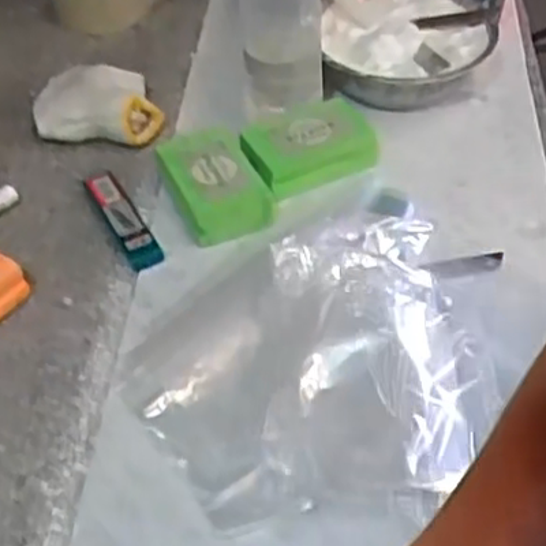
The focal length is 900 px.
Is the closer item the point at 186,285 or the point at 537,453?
the point at 537,453

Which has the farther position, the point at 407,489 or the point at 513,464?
the point at 407,489

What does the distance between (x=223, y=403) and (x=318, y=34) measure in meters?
0.350

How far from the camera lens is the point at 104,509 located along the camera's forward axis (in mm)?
517

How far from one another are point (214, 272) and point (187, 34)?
383mm

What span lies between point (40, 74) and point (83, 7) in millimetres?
97

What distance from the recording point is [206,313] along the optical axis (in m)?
0.605

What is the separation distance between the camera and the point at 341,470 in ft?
1.641

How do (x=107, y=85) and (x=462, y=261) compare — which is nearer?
(x=462, y=261)

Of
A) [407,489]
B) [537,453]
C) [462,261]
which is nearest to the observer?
[537,453]

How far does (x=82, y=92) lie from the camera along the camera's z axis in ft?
2.525

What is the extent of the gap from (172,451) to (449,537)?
0.700 feet

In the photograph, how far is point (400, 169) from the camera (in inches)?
27.72

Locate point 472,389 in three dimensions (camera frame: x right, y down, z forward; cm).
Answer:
(12.1, 7.1, 53.8)

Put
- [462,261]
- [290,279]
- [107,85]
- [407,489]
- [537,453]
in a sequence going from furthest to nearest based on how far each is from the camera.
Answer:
1. [107,85]
2. [462,261]
3. [290,279]
4. [407,489]
5. [537,453]

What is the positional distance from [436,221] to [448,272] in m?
0.062

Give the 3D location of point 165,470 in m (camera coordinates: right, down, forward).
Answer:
(-0.061, 0.114, 0.526)

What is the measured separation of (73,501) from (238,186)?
25.4 centimetres

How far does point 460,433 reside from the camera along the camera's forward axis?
516 millimetres

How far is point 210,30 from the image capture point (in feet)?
2.816

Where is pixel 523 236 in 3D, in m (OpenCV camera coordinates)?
(0.186, -0.027, 0.659)

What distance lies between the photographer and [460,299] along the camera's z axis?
1.899ft

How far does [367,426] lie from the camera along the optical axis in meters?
0.500
